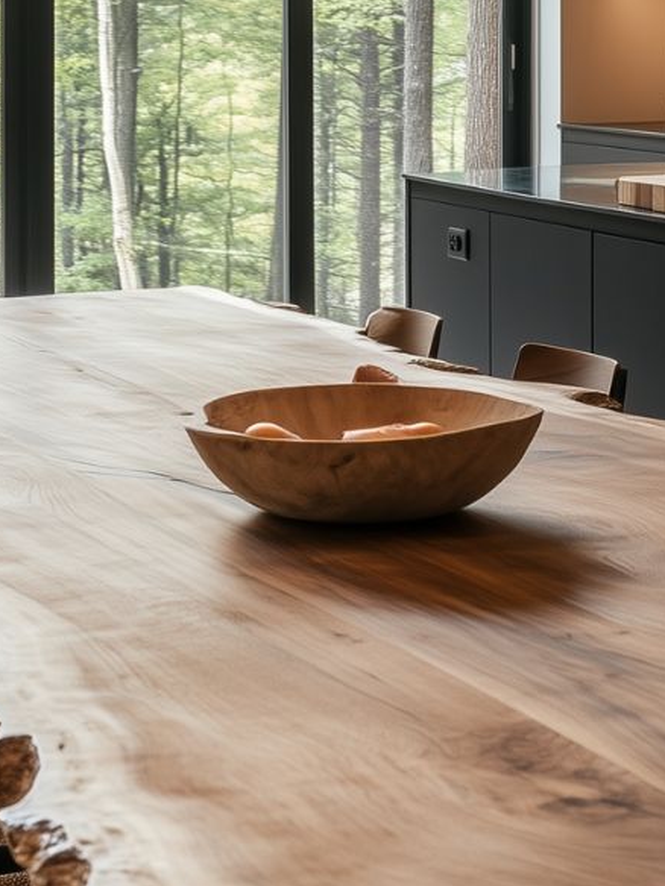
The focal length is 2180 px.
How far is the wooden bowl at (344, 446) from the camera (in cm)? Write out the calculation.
Endpoints: (187, 437), (534, 437)
Physical span ≈ 34.3 cm
Span in the image = 534 − 187 = 347 px
Distance = focal length × physical span / span in the image = 2180 × 34.3 / 347 = 215.5 cm
